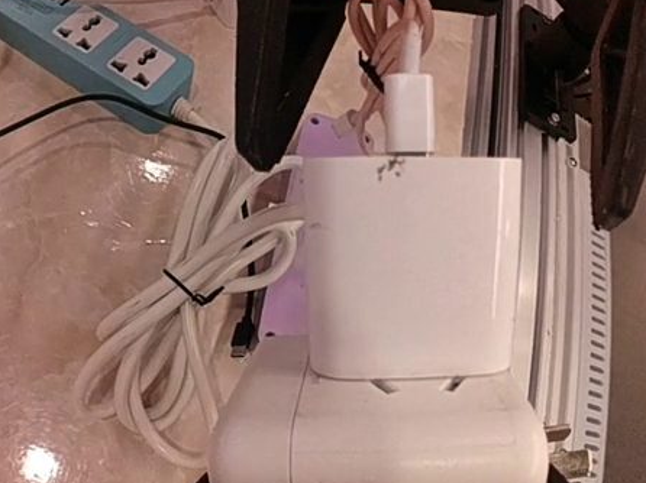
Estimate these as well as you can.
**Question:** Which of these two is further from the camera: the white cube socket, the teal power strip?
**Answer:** the teal power strip

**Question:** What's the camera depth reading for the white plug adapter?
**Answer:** about 91 mm

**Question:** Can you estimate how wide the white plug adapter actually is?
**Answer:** about 39 mm

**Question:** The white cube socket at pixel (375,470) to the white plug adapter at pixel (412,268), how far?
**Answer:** about 36 mm

